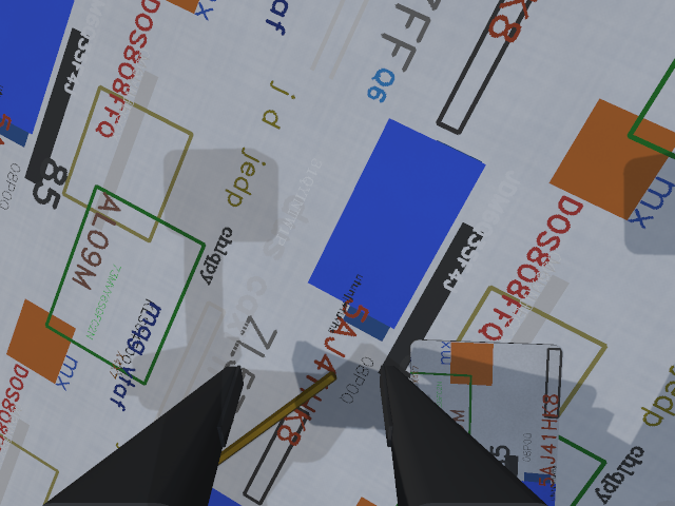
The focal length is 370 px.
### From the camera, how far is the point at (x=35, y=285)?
6.6 inches

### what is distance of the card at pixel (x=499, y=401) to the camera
5.5 inches

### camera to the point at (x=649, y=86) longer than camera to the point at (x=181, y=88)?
no

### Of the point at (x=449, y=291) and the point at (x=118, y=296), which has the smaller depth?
the point at (x=449, y=291)

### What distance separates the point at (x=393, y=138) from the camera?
5.3 inches

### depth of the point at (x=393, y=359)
5.7 inches

